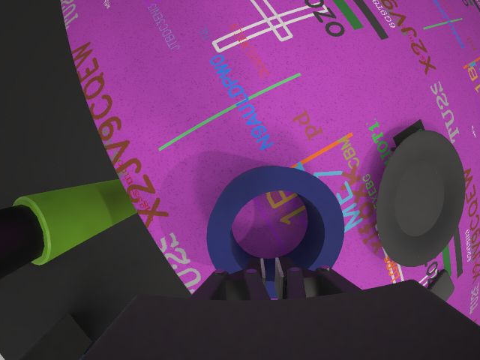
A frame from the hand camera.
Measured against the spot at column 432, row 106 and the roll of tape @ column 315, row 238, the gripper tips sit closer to the roll of tape @ column 315, row 238.
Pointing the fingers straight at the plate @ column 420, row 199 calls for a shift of 19.5 cm right and 2.5 cm up.
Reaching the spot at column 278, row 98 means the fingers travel 1.6 cm right, 12.8 cm up and 9.2 cm forward.
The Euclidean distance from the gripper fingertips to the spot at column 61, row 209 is 27.3 cm.
